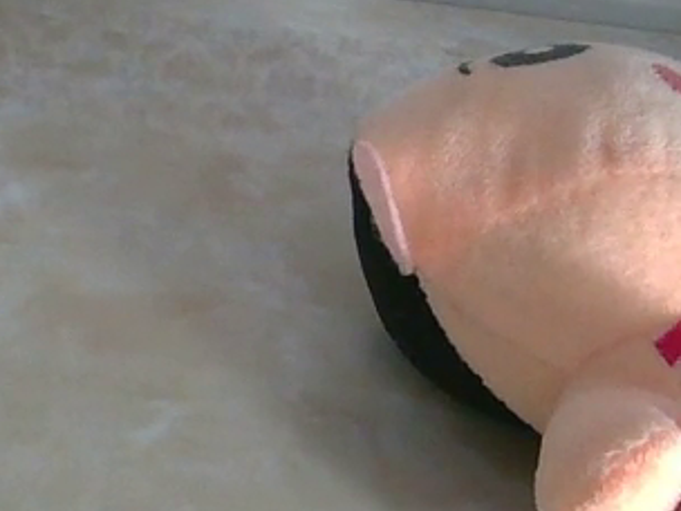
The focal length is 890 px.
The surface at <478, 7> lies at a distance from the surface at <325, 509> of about 360 mm.
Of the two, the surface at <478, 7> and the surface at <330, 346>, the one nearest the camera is the surface at <330, 346>.
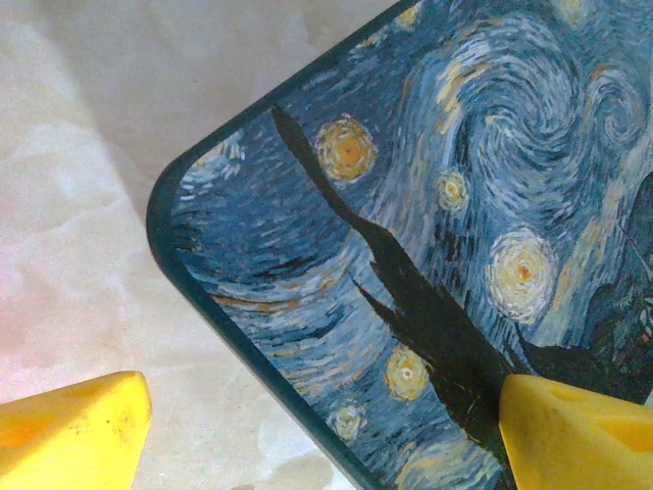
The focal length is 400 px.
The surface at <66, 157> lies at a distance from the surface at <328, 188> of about 94 mm.
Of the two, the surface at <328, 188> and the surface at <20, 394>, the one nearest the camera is the surface at <328, 188>.
